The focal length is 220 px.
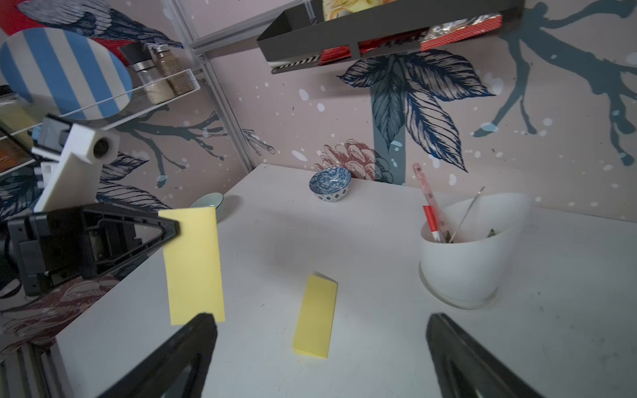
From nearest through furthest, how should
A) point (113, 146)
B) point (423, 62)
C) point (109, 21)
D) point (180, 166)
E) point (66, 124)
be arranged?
point (66, 124) < point (113, 146) < point (423, 62) < point (109, 21) < point (180, 166)

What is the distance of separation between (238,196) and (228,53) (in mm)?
422

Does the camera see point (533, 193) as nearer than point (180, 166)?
Yes

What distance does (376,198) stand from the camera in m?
0.601

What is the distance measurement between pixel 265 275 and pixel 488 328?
409 mm

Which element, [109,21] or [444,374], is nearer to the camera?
[444,374]

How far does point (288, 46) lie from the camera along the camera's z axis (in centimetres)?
39.3

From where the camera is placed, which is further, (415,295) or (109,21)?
(109,21)

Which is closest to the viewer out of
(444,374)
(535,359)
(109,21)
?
(444,374)

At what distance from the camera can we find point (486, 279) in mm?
300

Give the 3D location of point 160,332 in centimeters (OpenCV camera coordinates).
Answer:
(-32.7, 26.0, 45.7)

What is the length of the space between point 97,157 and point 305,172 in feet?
1.941

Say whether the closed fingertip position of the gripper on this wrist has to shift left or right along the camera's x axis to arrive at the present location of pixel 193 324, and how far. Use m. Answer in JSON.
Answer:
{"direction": "left", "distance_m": 0.049}

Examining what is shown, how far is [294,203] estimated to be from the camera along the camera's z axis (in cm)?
67.0

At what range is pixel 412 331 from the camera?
35.1 cm

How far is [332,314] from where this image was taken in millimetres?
399

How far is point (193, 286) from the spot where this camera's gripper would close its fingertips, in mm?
200

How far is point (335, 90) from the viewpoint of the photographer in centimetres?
59.2

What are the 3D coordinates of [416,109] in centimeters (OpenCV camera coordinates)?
(22.4, -18.9, 52.0)

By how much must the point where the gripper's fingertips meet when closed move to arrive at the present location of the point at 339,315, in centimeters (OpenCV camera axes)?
(3.4, 14.6, 30.1)

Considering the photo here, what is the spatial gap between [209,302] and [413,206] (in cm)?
47.5

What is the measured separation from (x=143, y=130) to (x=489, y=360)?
84.7cm

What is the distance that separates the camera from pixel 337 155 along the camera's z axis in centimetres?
70.8

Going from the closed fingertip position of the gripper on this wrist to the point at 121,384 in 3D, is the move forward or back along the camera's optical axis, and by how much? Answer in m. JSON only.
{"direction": "back", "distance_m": 0.035}

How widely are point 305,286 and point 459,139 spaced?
0.456m

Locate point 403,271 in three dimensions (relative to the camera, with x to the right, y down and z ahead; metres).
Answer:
(0.162, 0.133, 0.430)

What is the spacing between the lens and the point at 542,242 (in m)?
0.406
